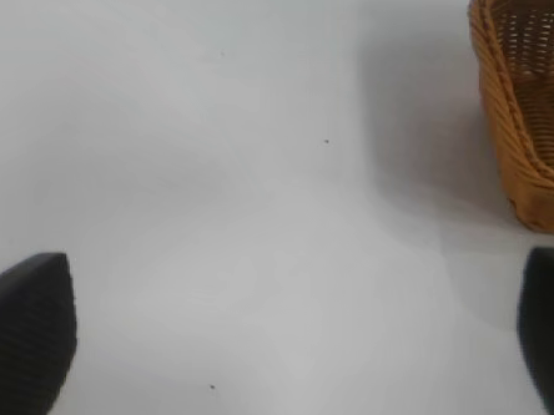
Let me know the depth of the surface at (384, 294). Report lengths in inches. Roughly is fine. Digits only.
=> 16
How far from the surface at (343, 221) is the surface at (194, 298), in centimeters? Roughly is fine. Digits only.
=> 11
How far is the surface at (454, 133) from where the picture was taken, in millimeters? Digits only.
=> 490
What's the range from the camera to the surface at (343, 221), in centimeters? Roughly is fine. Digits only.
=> 44
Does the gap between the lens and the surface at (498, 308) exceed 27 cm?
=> Yes.
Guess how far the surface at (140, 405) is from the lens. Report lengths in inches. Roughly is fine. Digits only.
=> 14
